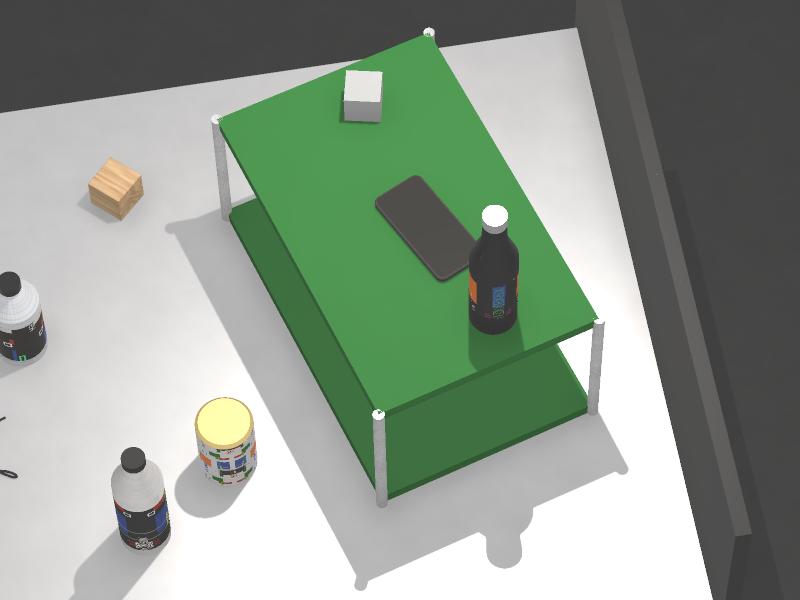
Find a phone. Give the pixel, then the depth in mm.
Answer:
(427, 227), 4332 mm

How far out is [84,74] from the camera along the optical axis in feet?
18.708

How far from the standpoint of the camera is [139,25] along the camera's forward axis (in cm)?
575.0

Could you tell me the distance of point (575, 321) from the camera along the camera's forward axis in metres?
4.271

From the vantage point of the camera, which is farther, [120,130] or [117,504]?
[120,130]

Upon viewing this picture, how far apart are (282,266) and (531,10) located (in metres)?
1.313

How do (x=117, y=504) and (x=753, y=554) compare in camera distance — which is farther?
(x=753, y=554)

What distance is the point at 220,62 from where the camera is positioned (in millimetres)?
5711

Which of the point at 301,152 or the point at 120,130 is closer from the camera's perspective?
the point at 301,152

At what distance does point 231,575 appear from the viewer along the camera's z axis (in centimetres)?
436.8

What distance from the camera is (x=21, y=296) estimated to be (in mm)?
4415

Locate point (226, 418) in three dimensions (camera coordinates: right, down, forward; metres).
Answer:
(-0.217, 0.148, 4.355)

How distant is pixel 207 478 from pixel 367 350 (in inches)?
12.52

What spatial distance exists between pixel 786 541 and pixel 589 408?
898mm

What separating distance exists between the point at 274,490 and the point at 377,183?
41.4cm

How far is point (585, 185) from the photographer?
465.0 centimetres

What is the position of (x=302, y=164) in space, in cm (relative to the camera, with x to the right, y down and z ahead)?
(-12.3, -17.1, 439.0)

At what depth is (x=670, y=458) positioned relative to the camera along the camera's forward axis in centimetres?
444.3
